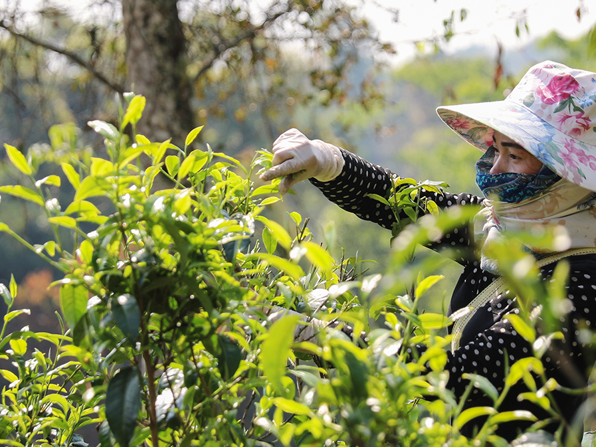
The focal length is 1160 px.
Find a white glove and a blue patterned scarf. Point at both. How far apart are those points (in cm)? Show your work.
White glove: pixel (302, 160), depth ~ 205.3 cm
Blue patterned scarf: pixel (510, 180), depth ~ 205.0 cm
Gap across the image ~ 36.8 cm
Depth gap = 205.3 - 205.0 = 0.3 cm
Total distance = sqrt(gap across the image**2 + depth gap**2) = sqrt(36.8**2 + 0.3**2) = 36.8 cm
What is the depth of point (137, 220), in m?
1.413
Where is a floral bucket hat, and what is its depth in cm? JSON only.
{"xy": [560, 127], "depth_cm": 203.8}
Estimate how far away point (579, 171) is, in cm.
196.7
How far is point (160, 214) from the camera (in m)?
1.392
